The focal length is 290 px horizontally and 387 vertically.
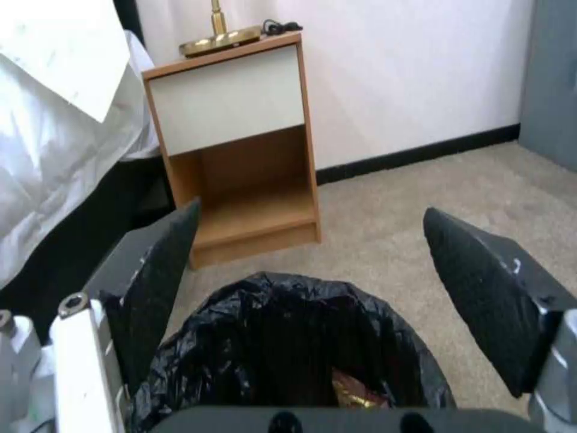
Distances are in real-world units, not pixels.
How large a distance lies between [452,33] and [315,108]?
0.51m

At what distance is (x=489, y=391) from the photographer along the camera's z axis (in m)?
0.48

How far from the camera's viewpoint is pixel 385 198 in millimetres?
993

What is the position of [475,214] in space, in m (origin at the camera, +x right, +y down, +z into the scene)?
(0.545, 0.000, 0.843)

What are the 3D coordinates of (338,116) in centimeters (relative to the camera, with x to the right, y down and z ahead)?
(18.9, -27.3, 108.2)

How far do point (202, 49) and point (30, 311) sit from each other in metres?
0.54

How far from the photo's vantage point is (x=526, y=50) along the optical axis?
1.04 meters

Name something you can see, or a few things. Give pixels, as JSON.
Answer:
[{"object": "bin", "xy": [252, 337]}, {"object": "gold-brown packet", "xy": [355, 394]}]

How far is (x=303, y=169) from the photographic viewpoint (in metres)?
1.11

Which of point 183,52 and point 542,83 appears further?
point 542,83

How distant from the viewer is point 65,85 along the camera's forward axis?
1.336 feet

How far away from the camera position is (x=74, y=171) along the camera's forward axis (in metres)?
0.47

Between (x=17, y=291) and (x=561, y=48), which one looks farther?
(x=561, y=48)

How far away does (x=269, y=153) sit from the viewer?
3.605 ft

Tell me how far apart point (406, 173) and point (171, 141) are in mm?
823

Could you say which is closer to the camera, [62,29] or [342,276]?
[62,29]

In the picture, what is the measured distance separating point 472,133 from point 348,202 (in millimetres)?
555

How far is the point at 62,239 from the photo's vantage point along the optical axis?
0.49 m
